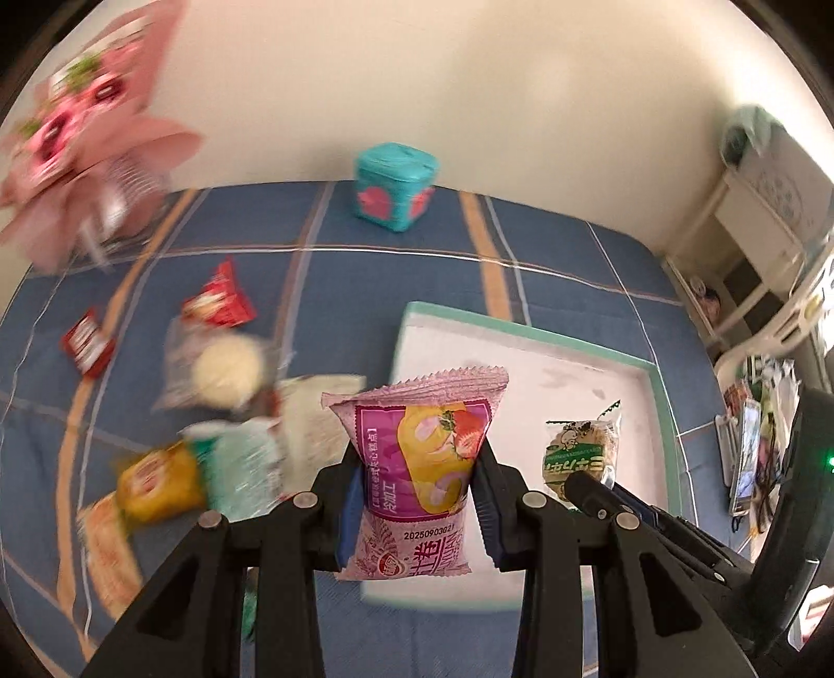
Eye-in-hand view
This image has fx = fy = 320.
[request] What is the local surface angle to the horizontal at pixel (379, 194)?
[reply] 87 degrees
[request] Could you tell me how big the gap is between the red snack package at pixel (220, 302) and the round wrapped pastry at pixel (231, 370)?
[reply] 19mm
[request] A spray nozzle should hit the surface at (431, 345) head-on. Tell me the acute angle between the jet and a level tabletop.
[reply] 88 degrees
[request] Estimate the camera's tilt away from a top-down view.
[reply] 35 degrees
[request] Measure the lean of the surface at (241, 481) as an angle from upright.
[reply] 31 degrees
